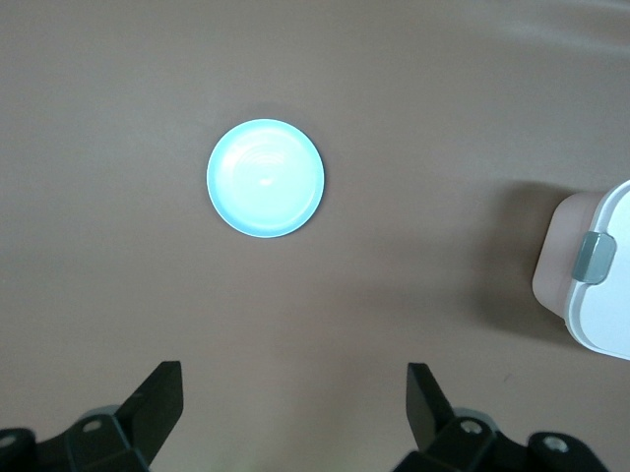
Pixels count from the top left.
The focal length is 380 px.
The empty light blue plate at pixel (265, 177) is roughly 18.4 centimeters across.
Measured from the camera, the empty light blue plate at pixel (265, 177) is 60.9 centimeters away.
